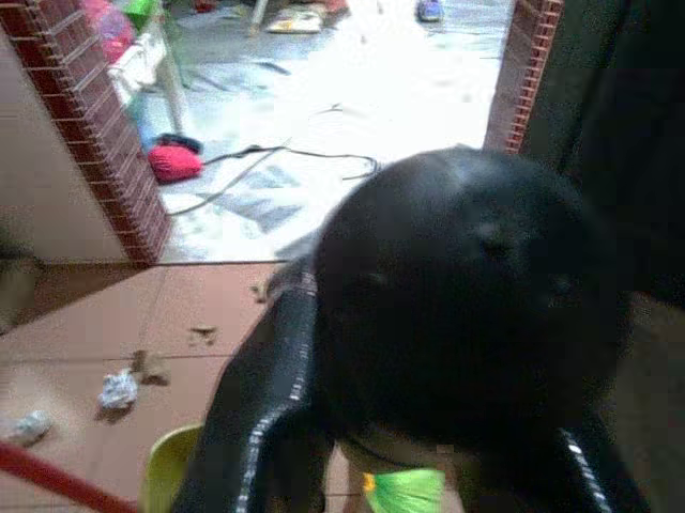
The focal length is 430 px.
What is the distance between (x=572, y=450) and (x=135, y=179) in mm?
1158

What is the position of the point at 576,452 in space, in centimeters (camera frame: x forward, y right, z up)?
(6.5, 3.5, -3.1)

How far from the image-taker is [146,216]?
3.667 ft

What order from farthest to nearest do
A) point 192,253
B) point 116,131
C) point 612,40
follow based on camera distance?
point 192,253 → point 116,131 → point 612,40

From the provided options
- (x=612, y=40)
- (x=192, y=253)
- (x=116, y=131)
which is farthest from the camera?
(x=192, y=253)

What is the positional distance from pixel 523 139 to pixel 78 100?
93.0cm

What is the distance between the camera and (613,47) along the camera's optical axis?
31.91 inches

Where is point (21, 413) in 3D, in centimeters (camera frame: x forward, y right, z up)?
(89.4, -65.8, -33.8)

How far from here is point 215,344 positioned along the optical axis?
3.253 ft

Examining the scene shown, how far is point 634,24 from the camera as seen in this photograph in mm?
778

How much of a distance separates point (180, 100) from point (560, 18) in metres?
1.198

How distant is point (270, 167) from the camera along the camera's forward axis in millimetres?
1483

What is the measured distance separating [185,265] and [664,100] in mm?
1132

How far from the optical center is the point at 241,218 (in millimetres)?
1300

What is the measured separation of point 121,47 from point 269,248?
0.642 meters

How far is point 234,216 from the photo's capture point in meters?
1.308

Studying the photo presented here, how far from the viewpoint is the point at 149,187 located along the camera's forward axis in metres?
1.147

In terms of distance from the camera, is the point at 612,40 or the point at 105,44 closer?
the point at 612,40

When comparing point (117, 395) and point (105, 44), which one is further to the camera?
point (105, 44)

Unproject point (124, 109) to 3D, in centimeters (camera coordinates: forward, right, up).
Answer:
(104.2, -52.2, 33.5)

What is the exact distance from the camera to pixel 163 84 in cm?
143.7

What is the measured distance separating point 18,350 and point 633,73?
1.416 meters

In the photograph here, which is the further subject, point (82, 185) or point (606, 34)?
point (82, 185)
